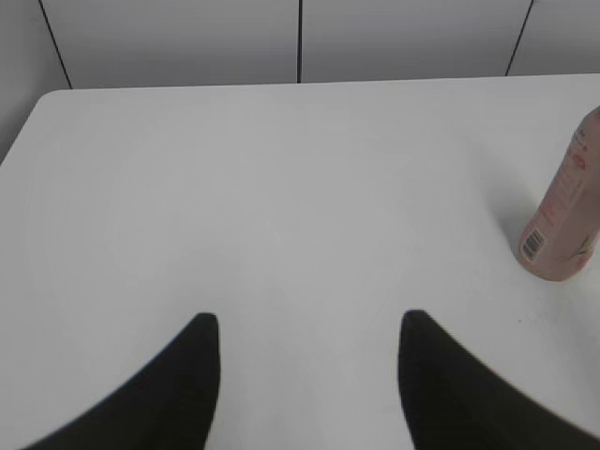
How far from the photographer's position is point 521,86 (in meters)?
0.690

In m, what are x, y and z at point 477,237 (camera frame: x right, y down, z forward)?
(0.182, 0.029, 0.475)

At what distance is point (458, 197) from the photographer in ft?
1.697

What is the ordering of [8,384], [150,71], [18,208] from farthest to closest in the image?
[150,71] → [18,208] → [8,384]

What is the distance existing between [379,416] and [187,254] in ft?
0.746

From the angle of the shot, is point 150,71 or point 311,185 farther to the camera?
point 150,71

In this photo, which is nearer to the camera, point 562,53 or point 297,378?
point 297,378

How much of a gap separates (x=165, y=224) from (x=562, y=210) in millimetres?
373

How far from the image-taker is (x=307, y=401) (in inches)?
13.85

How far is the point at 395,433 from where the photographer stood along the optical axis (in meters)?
0.336

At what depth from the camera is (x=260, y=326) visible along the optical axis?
0.396m

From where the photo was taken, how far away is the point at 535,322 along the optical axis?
40.6cm

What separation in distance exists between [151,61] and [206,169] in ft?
0.955

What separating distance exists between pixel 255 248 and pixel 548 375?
27.4cm

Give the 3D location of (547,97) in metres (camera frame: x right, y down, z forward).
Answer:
(0.355, -0.162, 0.669)

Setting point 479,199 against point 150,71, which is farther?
point 150,71

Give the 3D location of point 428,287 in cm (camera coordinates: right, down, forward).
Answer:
(12.0, 7.2, 42.9)

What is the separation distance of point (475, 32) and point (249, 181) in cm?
48.7

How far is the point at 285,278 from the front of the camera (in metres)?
0.433

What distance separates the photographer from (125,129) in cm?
59.4

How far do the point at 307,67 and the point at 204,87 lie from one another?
182 millimetres

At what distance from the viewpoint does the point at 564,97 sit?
66.8 centimetres

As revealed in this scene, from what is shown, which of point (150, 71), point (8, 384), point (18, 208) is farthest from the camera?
point (150, 71)
